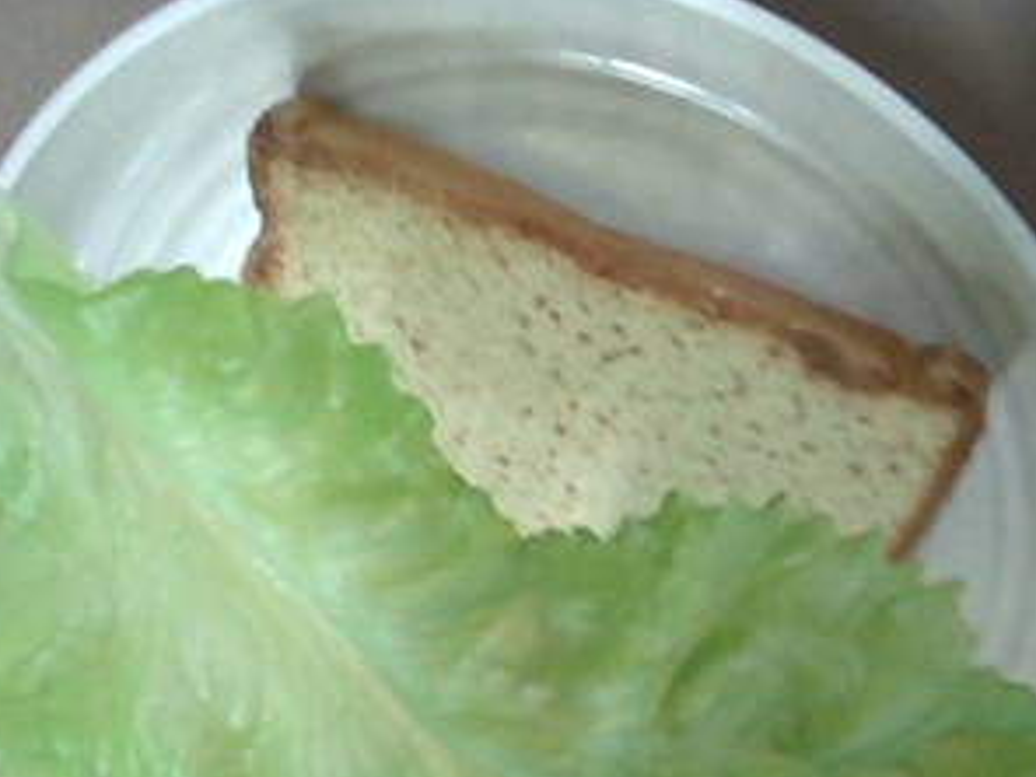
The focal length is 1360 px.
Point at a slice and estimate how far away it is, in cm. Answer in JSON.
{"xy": [607, 358], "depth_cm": 20.8}
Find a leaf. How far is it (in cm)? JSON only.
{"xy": [502, 729], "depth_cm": 15.0}
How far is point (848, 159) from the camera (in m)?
0.190
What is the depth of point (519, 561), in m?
0.157
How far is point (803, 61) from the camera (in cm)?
17.8
